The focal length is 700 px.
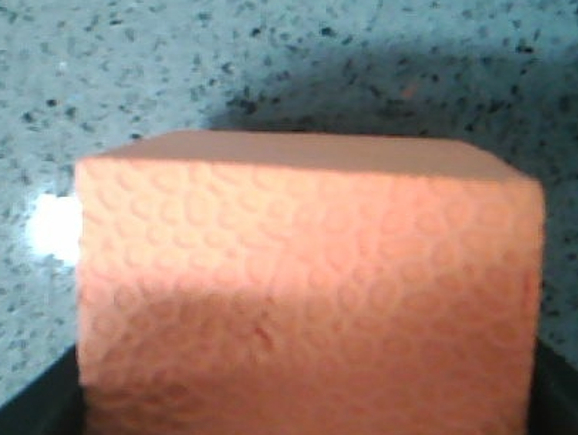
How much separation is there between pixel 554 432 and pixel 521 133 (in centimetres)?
8.0

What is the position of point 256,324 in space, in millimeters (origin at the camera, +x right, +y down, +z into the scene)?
(-4, 14, 93)

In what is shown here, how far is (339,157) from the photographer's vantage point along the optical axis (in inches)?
4.06

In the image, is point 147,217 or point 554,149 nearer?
point 147,217

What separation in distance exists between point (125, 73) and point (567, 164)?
97 millimetres

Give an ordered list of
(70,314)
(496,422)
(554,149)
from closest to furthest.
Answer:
1. (496,422)
2. (554,149)
3. (70,314)

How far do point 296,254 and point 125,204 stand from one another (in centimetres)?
2.3

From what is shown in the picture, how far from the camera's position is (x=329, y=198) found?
89 mm

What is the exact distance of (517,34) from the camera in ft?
0.464

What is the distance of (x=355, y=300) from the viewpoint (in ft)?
0.299

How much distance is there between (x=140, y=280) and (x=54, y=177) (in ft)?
0.264

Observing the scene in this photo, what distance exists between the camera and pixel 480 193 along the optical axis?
8.7 centimetres

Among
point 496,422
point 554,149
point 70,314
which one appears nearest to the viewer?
point 496,422

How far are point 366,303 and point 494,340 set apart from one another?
1.7 cm

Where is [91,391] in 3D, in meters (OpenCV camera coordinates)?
(-0.026, 0.023, 0.096)

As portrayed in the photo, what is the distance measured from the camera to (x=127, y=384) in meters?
0.096

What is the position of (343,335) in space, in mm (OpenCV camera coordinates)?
(7, 15, 92)

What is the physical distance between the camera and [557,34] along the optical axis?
0.140 meters

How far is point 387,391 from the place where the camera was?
9.3cm

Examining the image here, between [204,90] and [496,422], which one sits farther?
[204,90]

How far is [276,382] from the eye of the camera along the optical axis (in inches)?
3.70

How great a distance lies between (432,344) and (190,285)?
0.032 meters

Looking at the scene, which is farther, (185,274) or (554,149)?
(554,149)
